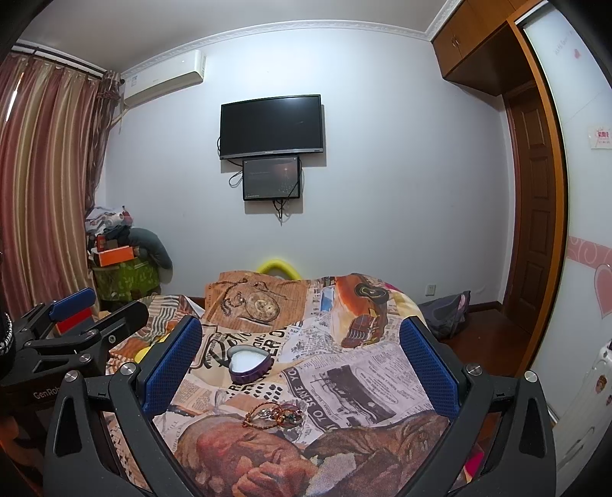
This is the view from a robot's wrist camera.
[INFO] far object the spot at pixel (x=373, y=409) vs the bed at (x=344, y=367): The bed at (x=344, y=367)
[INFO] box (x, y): (x=249, y=363)
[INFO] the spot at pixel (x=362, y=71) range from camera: 1.36 m
